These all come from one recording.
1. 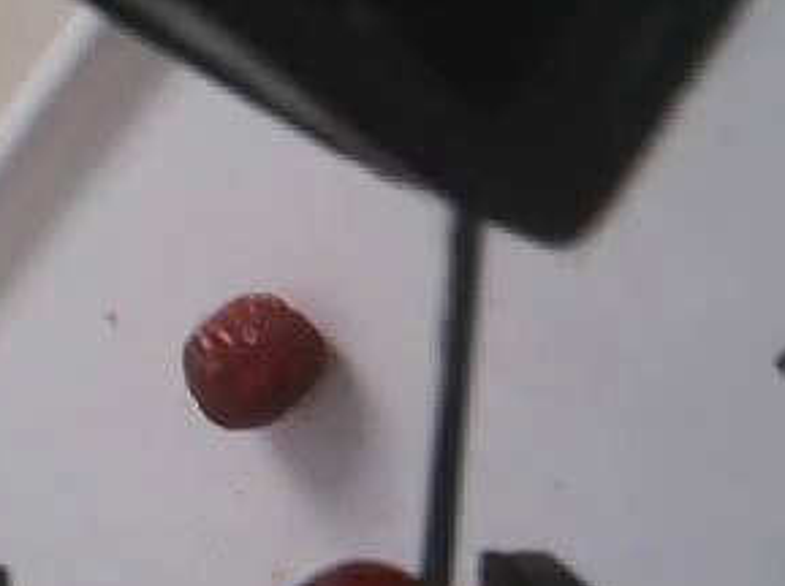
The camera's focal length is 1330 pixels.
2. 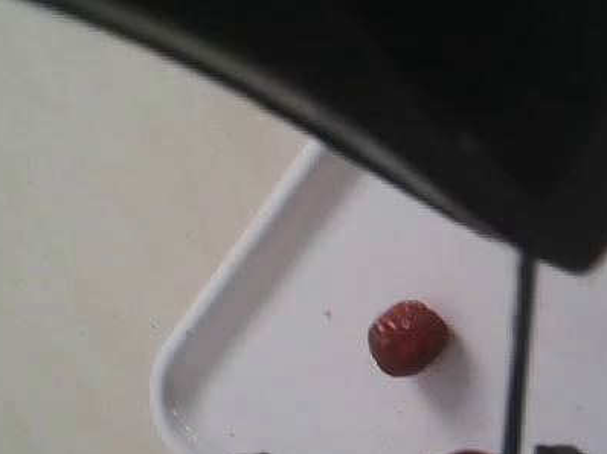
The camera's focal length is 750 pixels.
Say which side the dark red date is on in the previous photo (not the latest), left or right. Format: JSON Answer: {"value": "left"}
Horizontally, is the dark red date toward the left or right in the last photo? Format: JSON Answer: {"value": "right"}
